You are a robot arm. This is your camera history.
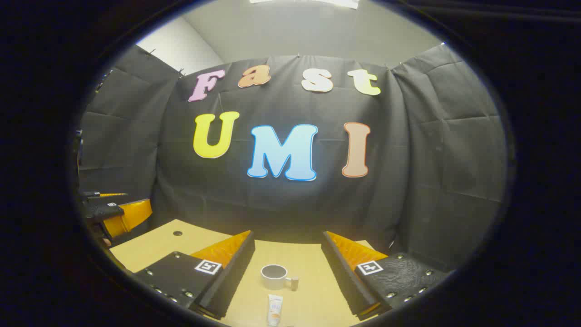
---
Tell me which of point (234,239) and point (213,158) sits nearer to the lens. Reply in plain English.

For point (234,239) versus point (213,158), closer to the camera is point (234,239).

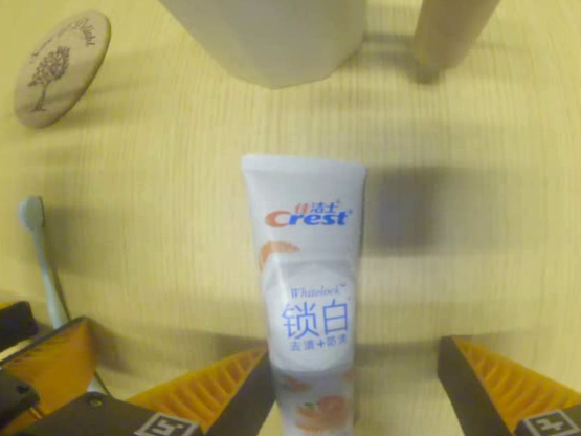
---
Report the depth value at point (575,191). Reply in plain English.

Seen from the camera, point (575,191) lies at a depth of 92 mm.

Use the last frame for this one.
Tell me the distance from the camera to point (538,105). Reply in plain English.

Seen from the camera, point (538,105) lies at a depth of 93 mm.

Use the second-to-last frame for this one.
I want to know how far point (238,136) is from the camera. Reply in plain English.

Seen from the camera, point (238,136) lies at a depth of 810 mm.

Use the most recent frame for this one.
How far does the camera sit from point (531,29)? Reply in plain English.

Looking through the camera, point (531,29) is about 90 mm away.

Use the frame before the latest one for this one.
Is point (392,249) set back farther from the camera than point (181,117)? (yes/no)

no

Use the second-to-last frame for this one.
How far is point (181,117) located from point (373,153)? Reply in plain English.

Taking depth into account, point (181,117) and point (373,153) are 1255 mm apart.

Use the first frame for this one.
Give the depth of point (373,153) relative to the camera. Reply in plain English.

The camera's distance to point (373,153) comes out to 760 mm.

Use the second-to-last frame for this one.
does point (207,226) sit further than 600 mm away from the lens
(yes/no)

yes

